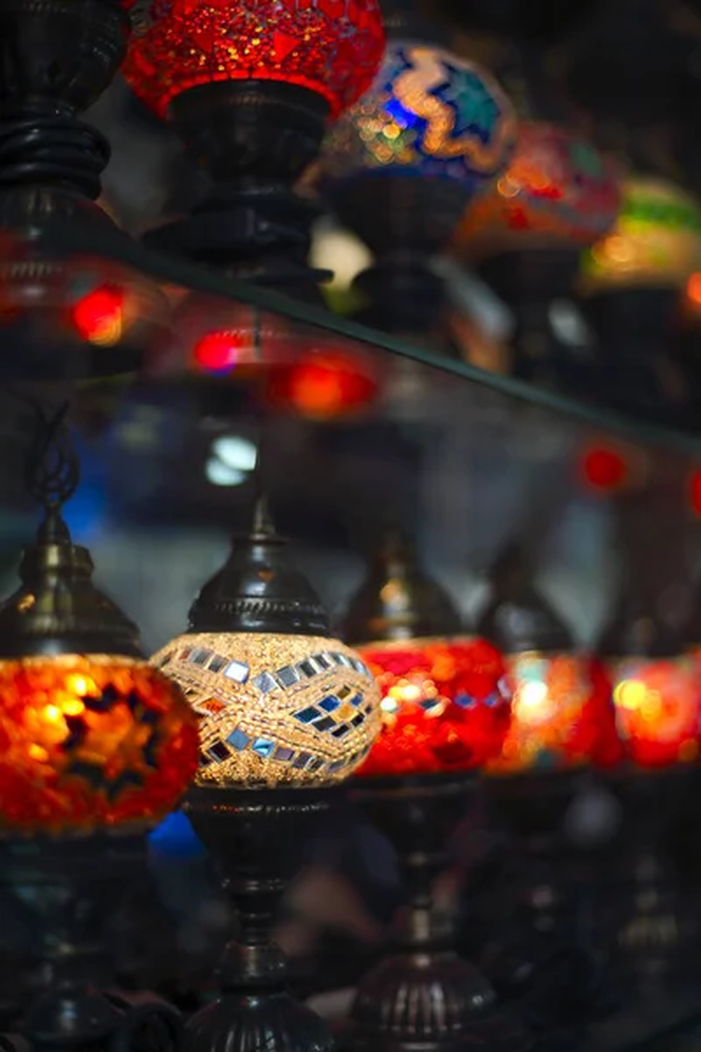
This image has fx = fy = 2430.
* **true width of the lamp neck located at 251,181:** 9cm.
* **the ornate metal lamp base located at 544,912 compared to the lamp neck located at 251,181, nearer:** The lamp neck.
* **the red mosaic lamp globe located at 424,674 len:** 13cm.
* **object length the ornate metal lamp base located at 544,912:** 17cm.
